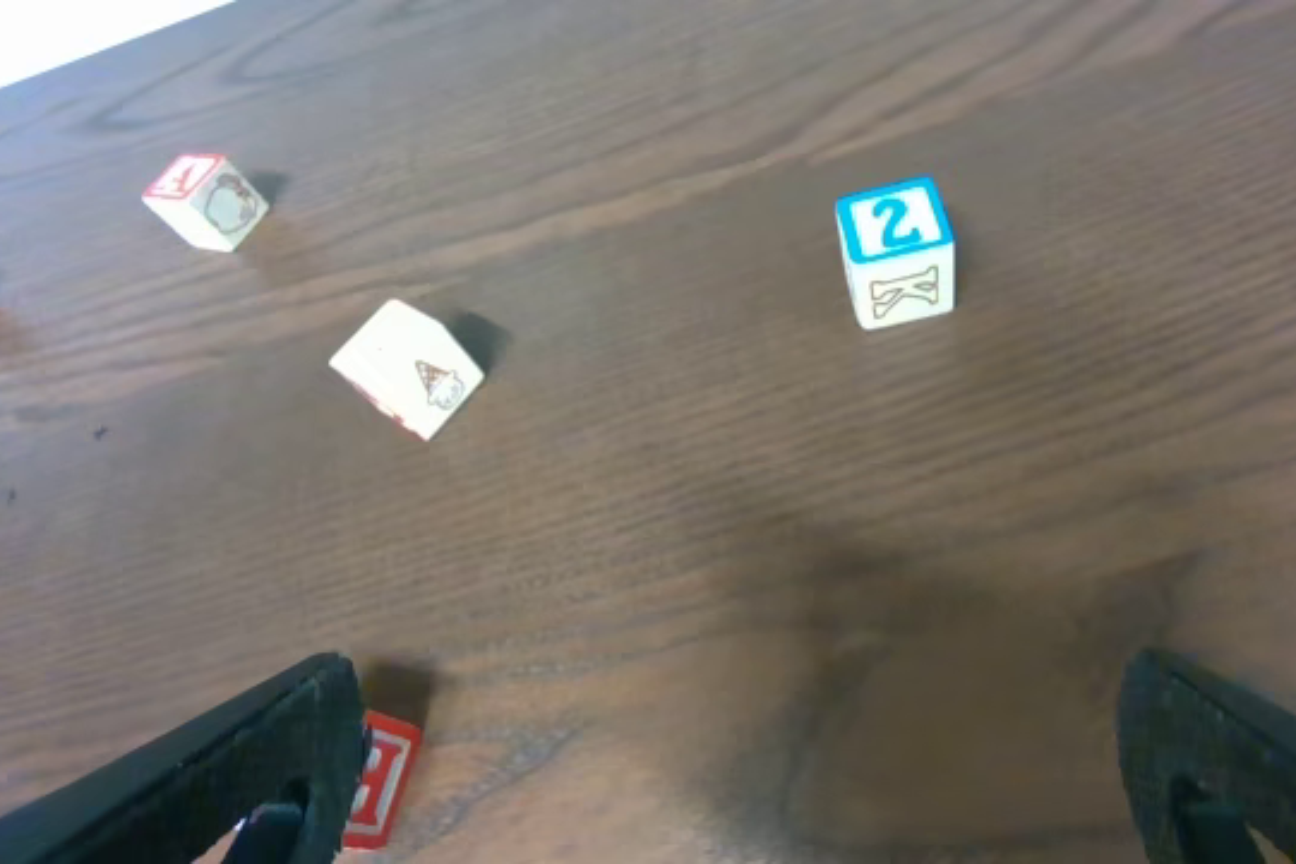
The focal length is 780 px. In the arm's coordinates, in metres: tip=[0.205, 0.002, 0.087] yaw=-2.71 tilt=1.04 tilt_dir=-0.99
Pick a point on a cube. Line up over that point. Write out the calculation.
Cube: at (894, 226)
Where the gripper would land: (837, 822)
Error right in the image ≈ 0.031 m
Error up in the image ≈ 0.150 m
Image right, in the arm's axes = (cos(yaw), sin(yaw)) = (cos(-2.71), sin(-2.71)) = (-0.908, -0.418)
Image up, in the arm's axes = (-sin(yaw), cos(yaw)) = (0.418, -0.908)
Move = error right × image right + error up × image up = 0.031 × (-0.908, -0.418) + 0.150 × (0.418, -0.908) = (0.035, -0.149) m
Target = tip + move = (0.205, 0.002) + (0.035, -0.149) = (0.240, -0.147) m
Length of the move = √(0.035² + (-0.149)²) = 0.153 m
Lined up to begin with (within 0.02 m)? 0.153 ≥ 0.02, so no
